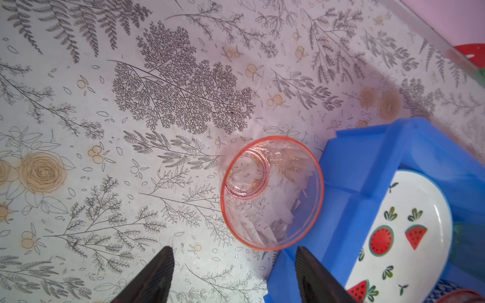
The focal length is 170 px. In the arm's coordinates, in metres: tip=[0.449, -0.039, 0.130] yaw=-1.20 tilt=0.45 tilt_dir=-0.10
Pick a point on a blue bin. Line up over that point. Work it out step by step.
Blue bin: at (362, 157)
Going straight down, the gripper lands at: (213, 195)
Error right in the picture: about 0.144 m
Error up in the picture: about 0.047 m
Picture right, in the arm's axes = (cos(yaw), sin(yaw)) = (cos(-1.20), sin(-1.20)) = (0.362, -0.932)
Picture up, in the arm's axes = (-sin(yaw), cos(yaw)) = (0.932, 0.362)
Move = error right * picture right + error up * picture up = 0.144 * (0.362, -0.932) + 0.047 * (0.932, 0.362) = (0.096, -0.117) m
Target = tip + move = (0.449, -0.039) + (0.096, -0.117) = (0.545, -0.156) m
Length of the move = sqrt(0.096^2 + (-0.117)^2) = 0.151 m
Already lined up (within 0.02 m)? 0.151 >= 0.02, so no
